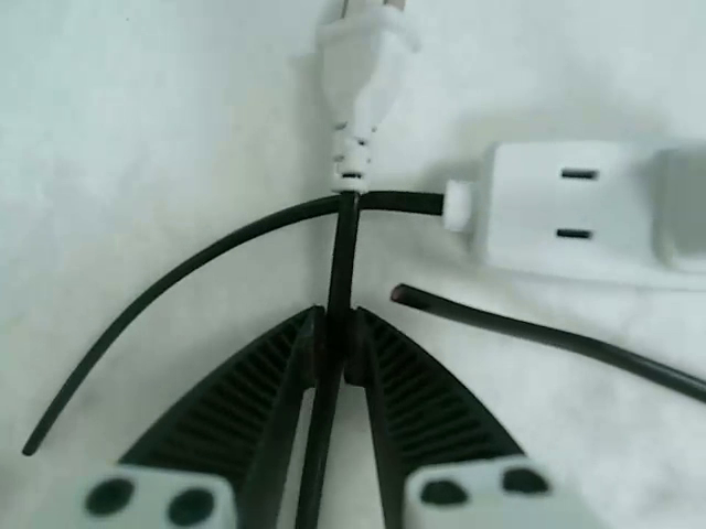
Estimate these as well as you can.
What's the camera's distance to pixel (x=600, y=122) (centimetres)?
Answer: Pixel (x=600, y=122) appears at a camera distance of 12.5 cm.
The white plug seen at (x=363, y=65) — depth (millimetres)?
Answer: Seen from the camera, the white plug seen at (x=363, y=65) lies at a depth of 130 mm.
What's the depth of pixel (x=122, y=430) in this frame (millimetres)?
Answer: The range from the camera to pixel (x=122, y=430) is 135 mm.
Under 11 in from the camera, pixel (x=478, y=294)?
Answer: Yes
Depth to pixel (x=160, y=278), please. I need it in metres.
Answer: Relative to the camera, pixel (x=160, y=278) sits at a depth of 0.137 m.
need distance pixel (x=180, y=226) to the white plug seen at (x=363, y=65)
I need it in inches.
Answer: The straight-line distance between pixel (x=180, y=226) and the white plug seen at (x=363, y=65) is 2.6 in.
